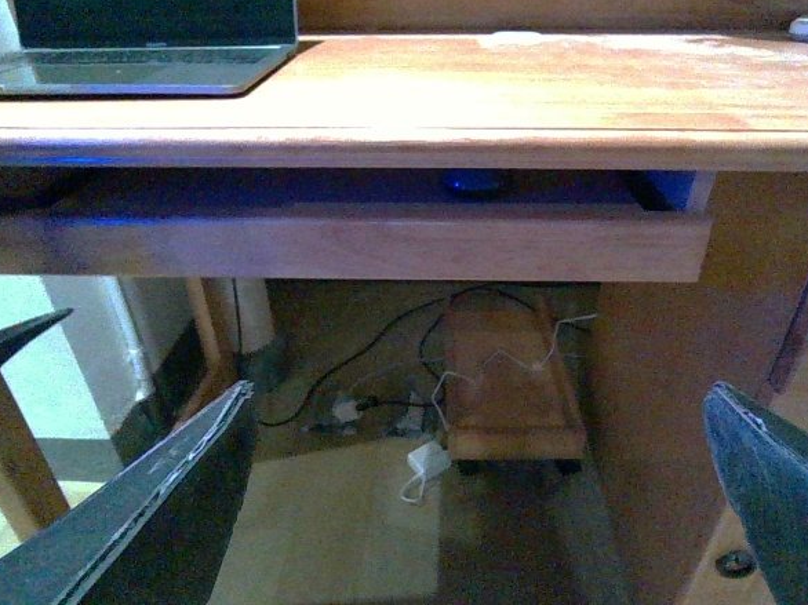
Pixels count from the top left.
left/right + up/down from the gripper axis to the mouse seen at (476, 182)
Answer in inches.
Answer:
Move the gripper 0.9 in right and 2.6 in down.
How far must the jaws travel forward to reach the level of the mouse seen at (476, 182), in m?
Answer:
Close to 0.300 m.
